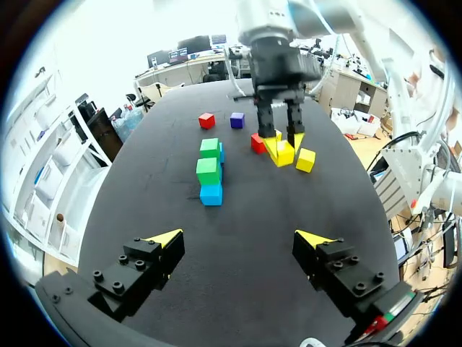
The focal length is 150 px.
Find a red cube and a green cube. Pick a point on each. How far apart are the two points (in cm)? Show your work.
Red cube: at (257, 144), depth ≈ 30.2 cm
Green cube: at (207, 169), depth ≈ 22.0 cm
Gap in the image plane ≈ 10.0 cm
Depth gap = 30.2 − 22.0 = 8.2 cm
Straight-line distance = √(gap in the image plane² + depth gap²) = √(10.0² + 8.2²) = 12.9 cm
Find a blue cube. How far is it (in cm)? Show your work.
Location: (211, 191)
Edge pixels: (200, 194), (221, 194)
Span in pixels = 221 − 200 = 21 px
Physical span ≈ 3.4 cm
Depth = focal length × physical span ÷ span in pixels = 150 × 3.4 ÷ 21 = 24.3 cm
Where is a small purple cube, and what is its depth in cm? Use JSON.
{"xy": [238, 117], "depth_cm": 35.7}
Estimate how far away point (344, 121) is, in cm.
146.6
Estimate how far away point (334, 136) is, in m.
0.348
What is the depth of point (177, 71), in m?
2.410
